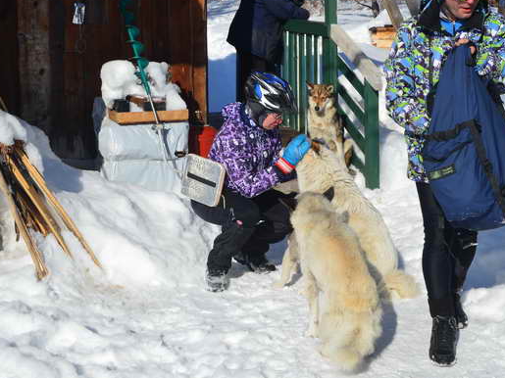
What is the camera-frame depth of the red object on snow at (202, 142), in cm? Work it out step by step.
Edges: (203, 125), (203, 157)
Actual size across the line of sight ≈ 30.9 cm
Apparent size = 157 - 125 = 32 px
Focal length ≈ 760 px
Distance from the camera = focal length × actual size / apparent size = 760 × 30.9 / 32 = 733.9 cm
